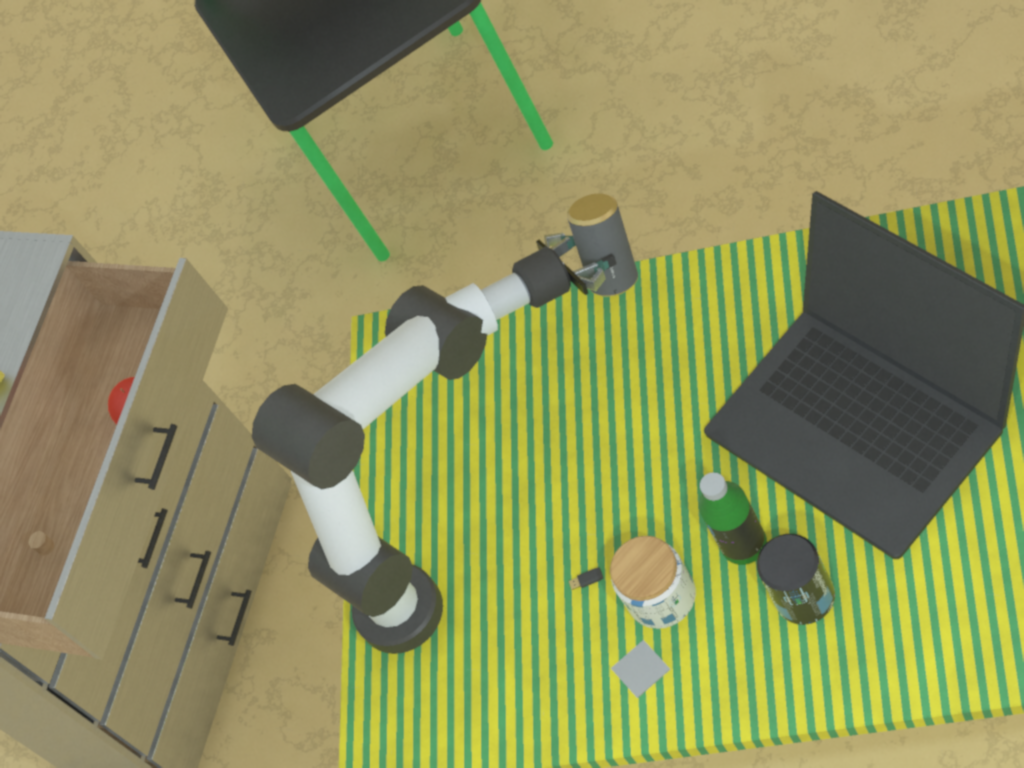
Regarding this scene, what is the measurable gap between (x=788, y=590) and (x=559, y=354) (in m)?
0.55

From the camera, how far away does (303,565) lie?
375.6 cm

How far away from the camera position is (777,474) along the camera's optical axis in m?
2.63

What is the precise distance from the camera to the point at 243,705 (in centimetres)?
365.4

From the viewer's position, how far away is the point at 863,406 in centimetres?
264.3

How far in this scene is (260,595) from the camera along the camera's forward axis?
3754mm

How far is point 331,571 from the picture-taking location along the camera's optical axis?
101.32 inches

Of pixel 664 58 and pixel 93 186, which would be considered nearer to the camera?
pixel 664 58

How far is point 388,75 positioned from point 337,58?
1.893 feet

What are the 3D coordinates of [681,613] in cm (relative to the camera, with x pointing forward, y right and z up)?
(257.6, 20.8, -28.1)

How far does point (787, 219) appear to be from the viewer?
3788mm

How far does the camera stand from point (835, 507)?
2.59 meters

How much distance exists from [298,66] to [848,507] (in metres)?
1.55

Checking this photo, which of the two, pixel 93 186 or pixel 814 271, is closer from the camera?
pixel 814 271

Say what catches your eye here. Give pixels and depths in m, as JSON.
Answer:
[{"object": "laptop", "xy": [877, 382], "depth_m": 2.652}, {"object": "bottle", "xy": [731, 519], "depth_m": 2.502}]

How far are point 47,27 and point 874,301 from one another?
2612mm

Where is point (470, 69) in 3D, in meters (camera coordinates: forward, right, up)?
(4.204, -0.083, 0.629)

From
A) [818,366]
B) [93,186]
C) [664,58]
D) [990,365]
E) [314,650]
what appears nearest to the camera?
[990,365]
